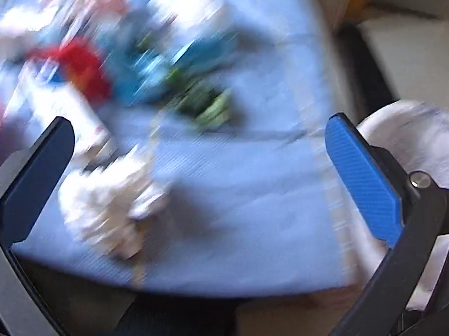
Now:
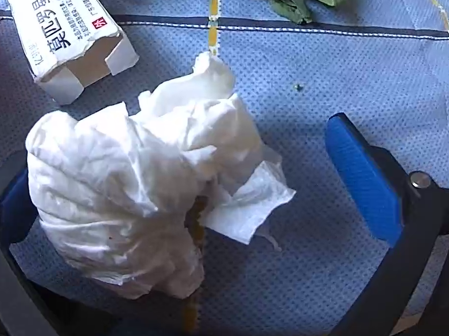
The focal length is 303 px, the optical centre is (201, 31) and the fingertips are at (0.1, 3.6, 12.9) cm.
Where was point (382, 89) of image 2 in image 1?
[247, 169]
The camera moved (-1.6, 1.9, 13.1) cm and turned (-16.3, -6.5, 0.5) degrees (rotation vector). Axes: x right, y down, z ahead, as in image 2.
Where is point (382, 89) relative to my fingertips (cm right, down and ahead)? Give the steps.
In image 1: (247, 169)
Lens distortion: too large to triangulate
Depth by eye: about 12.3 cm
Right of the camera: about 8.6 cm
Down from the camera: about 2.8 cm
From the fingertips = (right, down, depth) - fingertips = (8.6, 2.8, 12.3) - (0.1, 3.6, 12.9) = (8.5, -0.8, -0.6) cm
Would the fingertips close on that exact spot? no
